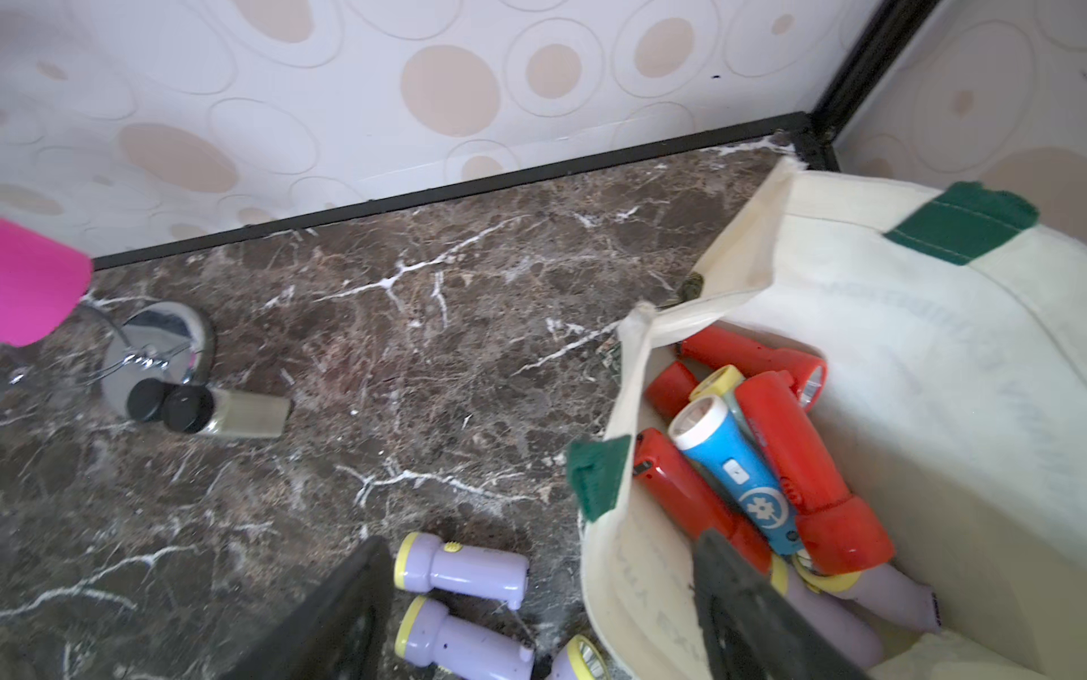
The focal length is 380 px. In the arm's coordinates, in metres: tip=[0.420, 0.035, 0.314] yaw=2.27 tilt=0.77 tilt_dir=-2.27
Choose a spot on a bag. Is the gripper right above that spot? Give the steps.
Bag: pixel (949, 414)
Where the gripper would land: (574, 510)
Gap right in the image: about 0.222 m
Gap up in the image: about 0.050 m
Image right, in the arm's axes = (cos(yaw), sin(yaw)) = (cos(2.27), sin(2.27)) = (-0.644, 0.765)
Image up, in the arm's axes = (-sin(yaw), cos(yaw)) = (-0.765, -0.644)
Move = gap right * image right + gap up * image up = 0.222 * (-0.644, 0.765) + 0.050 * (-0.765, -0.644) = (-0.181, 0.138) m
Target = tip + move = (0.420, 0.035) + (-0.181, 0.138) = (0.239, 0.173) m
Length of the move = sqrt((-0.181)^2 + 0.138^2) = 0.228 m
Lined up (within 0.02 m)? 0.228 >= 0.02, so no
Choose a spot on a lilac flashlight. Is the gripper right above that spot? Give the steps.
Lilac flashlight: pixel (466, 570)
Where the gripper would land: (574, 510)
Gap right in the image: about -0.115 m
Gap up in the image: about -0.068 m
Image right, in the arm's axes = (cos(yaw), sin(yaw)) = (cos(2.27), sin(2.27)) = (-0.644, 0.765)
Image up, in the arm's axes = (-sin(yaw), cos(yaw)) = (-0.765, -0.644)
Move = gap right * image right + gap up * image up = -0.115 * (-0.644, 0.765) + (-0.068) * (-0.765, -0.644) = (0.126, -0.044) m
Target = tip + move = (0.420, 0.035) + (0.126, -0.044) = (0.546, -0.009) m
Length of the move = sqrt(0.126^2 + (-0.044)^2) = 0.133 m
Lined up (within 0.02 m)? 0.133 >= 0.02, so no
